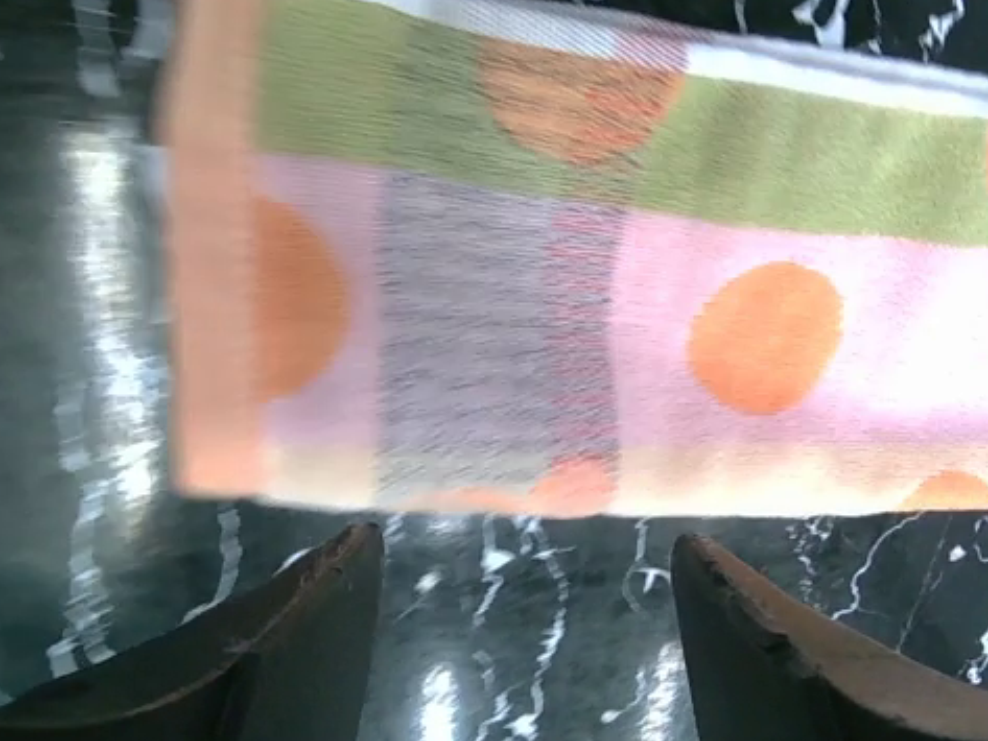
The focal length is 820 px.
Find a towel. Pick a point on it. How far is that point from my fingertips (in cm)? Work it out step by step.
Where the fingertips would meet: at (527, 549), depth: about 14.9 cm
Towel: at (514, 253), depth: about 18.7 cm
Ahead = object depth - fingertip depth = 18.7 - 14.9 = 3.8 cm
Right of the fingertips: about -0.3 cm
Down from the fingertips: about -6.3 cm
Distance = sqrt(ahead^2 + right^2 + down^2) = sqrt(3.8^2 + (-0.3)^2 + (-6.3)^2) = 7.4 cm
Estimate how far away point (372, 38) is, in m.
0.162
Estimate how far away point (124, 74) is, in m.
0.164
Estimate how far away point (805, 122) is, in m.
0.192
